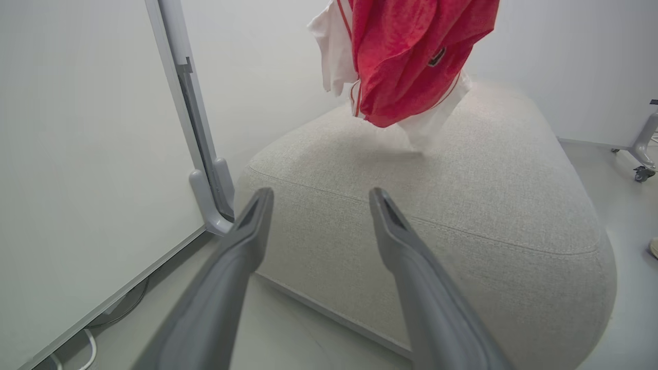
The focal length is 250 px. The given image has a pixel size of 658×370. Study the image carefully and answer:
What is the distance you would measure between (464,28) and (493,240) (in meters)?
0.220

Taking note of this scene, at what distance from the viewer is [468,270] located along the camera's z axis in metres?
0.273

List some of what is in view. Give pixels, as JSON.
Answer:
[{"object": "grey wheeled leg", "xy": [642, 149]}]

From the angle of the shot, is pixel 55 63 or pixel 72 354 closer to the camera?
pixel 55 63

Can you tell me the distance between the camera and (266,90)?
2.636 ft

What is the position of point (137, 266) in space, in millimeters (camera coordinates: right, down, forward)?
(-430, 200, 549)

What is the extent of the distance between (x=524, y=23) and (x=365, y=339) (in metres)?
1.235

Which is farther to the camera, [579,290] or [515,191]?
[515,191]

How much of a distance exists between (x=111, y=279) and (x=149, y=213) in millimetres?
149

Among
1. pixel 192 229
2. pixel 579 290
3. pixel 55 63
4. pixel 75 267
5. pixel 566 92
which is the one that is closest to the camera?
pixel 579 290

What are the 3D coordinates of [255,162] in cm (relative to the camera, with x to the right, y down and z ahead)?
(-13.4, -2.8, 45.6)

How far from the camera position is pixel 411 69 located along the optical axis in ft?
0.841

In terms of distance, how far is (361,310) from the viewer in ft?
1.252

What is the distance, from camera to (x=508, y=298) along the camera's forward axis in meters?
0.259

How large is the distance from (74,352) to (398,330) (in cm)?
64.7

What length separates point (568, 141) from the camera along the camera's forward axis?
3.728 feet

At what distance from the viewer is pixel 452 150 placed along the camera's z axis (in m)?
0.384

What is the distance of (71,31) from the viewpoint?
0.373 metres
